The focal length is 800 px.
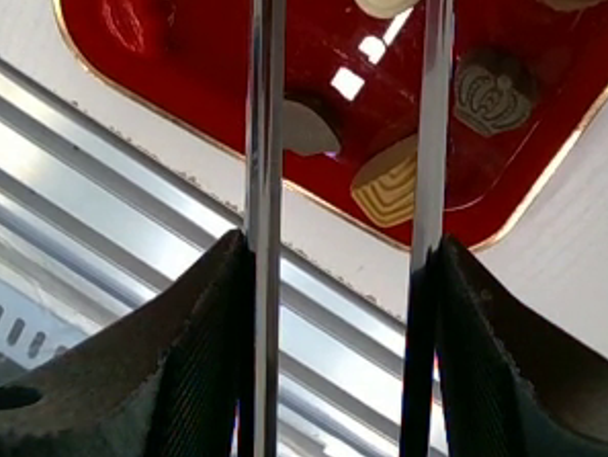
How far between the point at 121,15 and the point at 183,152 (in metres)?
0.057

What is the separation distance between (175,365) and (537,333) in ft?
0.139

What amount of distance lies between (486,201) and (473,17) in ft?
0.199

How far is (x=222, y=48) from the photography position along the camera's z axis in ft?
0.881

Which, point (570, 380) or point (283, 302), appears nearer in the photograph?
point (570, 380)

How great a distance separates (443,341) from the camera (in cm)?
11.8

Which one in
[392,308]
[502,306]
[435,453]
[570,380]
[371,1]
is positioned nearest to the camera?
[570,380]

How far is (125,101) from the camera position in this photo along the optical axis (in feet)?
0.963

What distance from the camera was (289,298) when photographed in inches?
12.51

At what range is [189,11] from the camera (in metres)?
0.266

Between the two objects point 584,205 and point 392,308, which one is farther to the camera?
point 392,308

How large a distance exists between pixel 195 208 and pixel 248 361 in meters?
0.187

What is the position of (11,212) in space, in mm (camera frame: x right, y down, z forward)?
(-118, -7, 331)

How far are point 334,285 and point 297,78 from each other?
0.085 metres

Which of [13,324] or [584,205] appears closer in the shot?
[584,205]

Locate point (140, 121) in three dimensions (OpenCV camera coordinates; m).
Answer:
(-0.060, -0.039, 0.296)

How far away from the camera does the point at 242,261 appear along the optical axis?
0.126 metres

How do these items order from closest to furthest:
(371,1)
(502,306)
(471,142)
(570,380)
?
(570,380)
(502,306)
(371,1)
(471,142)

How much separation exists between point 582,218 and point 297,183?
0.098 m

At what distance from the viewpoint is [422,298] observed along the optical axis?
137 mm

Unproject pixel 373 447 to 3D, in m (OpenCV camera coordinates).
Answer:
(0.030, 0.091, 0.344)

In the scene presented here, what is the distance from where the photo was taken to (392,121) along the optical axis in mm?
265

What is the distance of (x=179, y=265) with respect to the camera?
0.323m
